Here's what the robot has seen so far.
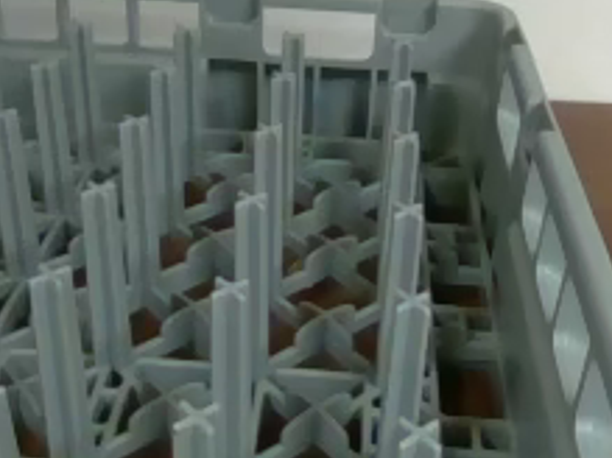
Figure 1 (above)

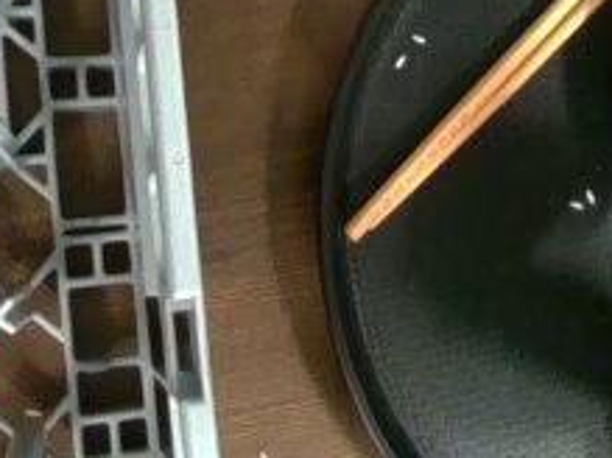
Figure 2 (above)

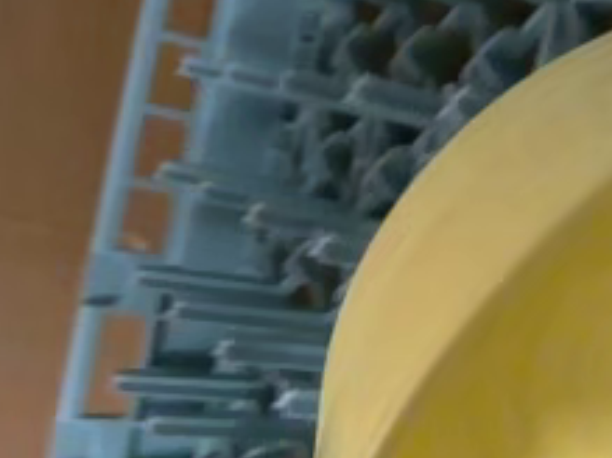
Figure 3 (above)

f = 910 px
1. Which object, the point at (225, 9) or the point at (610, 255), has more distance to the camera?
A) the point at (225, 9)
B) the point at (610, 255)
A
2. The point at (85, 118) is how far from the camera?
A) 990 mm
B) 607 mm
B
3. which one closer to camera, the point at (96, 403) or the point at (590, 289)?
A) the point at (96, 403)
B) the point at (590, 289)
B
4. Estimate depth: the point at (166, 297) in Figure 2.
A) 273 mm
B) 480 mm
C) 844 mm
A
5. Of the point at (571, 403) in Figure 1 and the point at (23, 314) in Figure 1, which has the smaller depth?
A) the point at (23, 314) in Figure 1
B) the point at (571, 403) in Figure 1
B
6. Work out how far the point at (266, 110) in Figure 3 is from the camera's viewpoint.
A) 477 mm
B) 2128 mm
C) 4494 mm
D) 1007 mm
A
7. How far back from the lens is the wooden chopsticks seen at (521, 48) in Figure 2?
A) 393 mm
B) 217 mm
A
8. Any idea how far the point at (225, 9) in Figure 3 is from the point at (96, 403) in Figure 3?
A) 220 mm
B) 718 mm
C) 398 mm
A
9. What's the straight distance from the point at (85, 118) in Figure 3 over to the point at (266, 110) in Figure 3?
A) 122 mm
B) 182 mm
B
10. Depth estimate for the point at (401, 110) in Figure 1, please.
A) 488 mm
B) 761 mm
A
